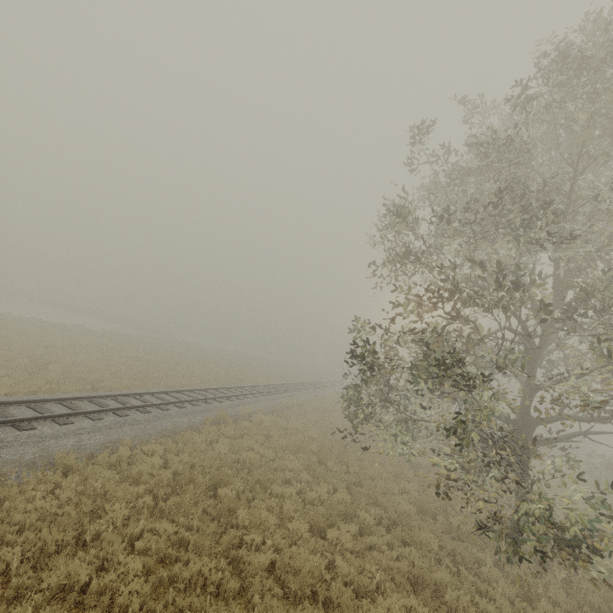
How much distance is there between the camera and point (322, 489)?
10.5m

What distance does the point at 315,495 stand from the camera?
1019 centimetres

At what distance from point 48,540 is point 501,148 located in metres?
15.1

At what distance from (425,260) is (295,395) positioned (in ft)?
67.0

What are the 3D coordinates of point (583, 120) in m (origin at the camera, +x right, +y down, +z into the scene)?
(6.89, -4.63, 7.62)

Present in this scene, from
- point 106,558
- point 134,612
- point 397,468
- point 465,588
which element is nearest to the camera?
point 134,612

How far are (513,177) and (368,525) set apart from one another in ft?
36.9

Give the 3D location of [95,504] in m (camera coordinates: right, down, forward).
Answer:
(-4.77, 4.47, 6.93)

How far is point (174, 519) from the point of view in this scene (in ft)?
25.3

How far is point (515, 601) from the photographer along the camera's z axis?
783 cm

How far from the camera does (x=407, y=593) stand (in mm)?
7363

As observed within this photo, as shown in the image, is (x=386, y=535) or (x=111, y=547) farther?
(x=386, y=535)

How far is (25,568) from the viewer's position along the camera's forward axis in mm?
5312

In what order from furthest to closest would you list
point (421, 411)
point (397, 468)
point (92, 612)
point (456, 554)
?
point (397, 468), point (421, 411), point (456, 554), point (92, 612)

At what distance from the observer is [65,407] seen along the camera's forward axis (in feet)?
37.3

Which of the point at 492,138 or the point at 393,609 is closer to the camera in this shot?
the point at 393,609

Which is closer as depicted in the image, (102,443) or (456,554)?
(456,554)

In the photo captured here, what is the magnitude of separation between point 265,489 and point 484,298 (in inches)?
365

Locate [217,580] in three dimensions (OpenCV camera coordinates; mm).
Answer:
(-1751, 5424, 6059)

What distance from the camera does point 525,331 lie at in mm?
10914

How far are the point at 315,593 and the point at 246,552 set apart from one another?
68.5 inches

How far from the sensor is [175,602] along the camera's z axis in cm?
563
